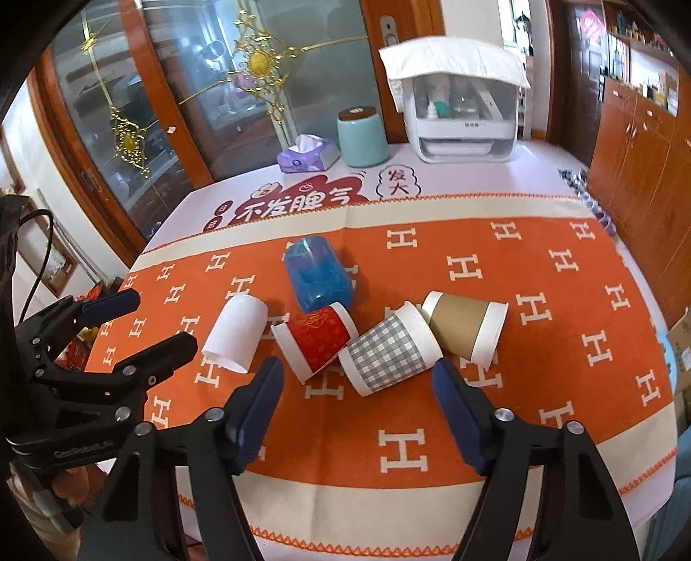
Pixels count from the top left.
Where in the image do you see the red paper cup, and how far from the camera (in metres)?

(318, 341), 0.266 m

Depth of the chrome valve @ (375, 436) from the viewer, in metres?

no chrome valve in this image

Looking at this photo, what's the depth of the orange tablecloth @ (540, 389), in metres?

0.235 m

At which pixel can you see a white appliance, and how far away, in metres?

(462, 112), 0.443 m

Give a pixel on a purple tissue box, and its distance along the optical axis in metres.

(309, 157), 0.596 m

